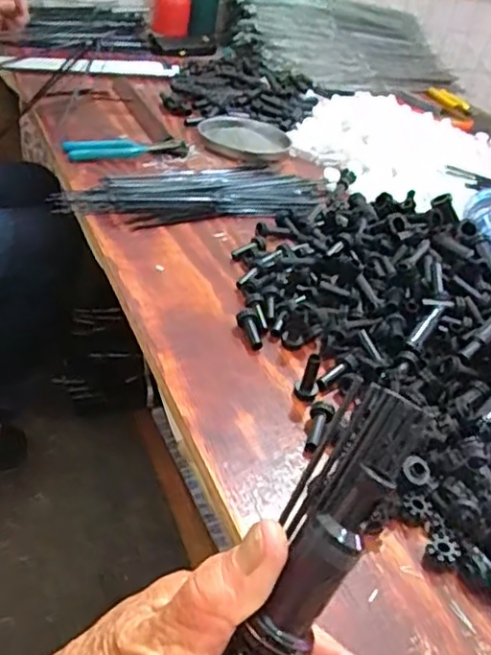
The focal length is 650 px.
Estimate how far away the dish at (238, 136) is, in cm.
95.8
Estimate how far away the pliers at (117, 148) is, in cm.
84.5
